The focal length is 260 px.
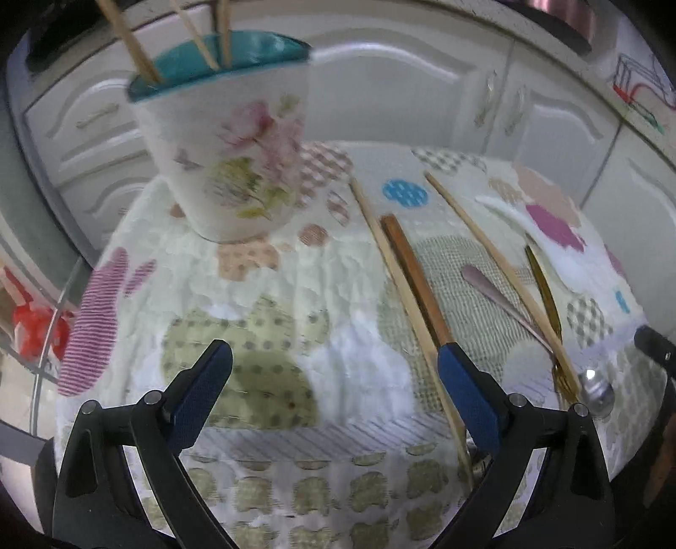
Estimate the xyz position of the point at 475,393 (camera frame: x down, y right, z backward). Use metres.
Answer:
(0.041, 0.049, -0.074)

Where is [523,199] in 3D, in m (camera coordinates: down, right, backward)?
(-0.089, 0.220, -0.234)

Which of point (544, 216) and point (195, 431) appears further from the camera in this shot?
point (544, 216)

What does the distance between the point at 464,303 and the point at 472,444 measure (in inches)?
3.30

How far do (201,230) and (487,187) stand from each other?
0.912 feet

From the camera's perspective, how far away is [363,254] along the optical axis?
0.17 m

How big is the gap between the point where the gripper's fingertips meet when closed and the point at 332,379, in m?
0.02

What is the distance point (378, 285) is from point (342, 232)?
49mm

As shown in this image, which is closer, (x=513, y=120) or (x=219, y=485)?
(x=219, y=485)

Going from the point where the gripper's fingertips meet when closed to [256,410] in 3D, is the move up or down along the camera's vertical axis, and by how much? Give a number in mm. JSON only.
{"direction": "down", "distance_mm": 27}

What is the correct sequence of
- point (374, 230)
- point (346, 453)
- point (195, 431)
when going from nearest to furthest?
1. point (195, 431)
2. point (346, 453)
3. point (374, 230)

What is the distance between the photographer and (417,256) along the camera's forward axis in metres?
0.17

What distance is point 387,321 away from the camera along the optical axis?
0.14 meters

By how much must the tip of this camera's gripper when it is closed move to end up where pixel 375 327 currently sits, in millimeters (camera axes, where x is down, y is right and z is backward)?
(-7, 23, -5)

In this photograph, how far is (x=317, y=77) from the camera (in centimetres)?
28.2

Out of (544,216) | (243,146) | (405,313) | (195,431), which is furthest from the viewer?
(544,216)

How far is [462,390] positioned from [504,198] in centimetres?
23.5

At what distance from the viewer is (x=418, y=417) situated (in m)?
0.10

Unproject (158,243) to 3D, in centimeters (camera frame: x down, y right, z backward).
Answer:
(-2.6, -13.7, -17.0)

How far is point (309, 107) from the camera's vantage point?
12.60 inches

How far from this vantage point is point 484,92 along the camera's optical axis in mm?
287

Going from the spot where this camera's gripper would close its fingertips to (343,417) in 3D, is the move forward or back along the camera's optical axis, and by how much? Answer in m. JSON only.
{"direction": "back", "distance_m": 0.024}

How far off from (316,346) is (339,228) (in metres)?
0.09

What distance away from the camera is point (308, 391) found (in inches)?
4.46

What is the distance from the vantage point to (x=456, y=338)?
0.13 meters

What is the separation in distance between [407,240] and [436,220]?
0.04 m

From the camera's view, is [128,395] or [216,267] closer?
[128,395]
